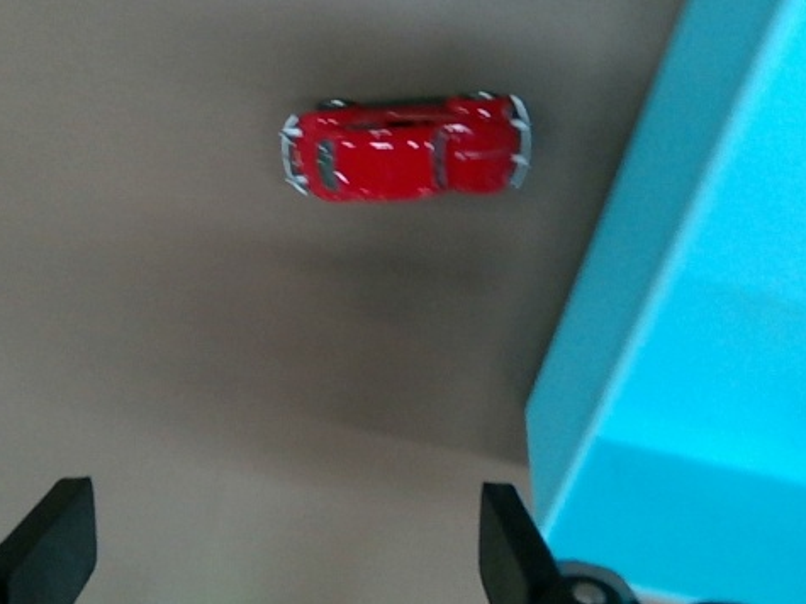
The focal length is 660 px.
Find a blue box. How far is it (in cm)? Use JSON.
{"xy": [740, 275], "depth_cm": 34.2}
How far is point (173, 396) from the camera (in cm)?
41.3
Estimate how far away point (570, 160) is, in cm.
32.6
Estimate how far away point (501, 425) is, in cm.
39.7
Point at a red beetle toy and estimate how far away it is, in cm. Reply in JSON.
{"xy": [403, 148], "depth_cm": 30.1}
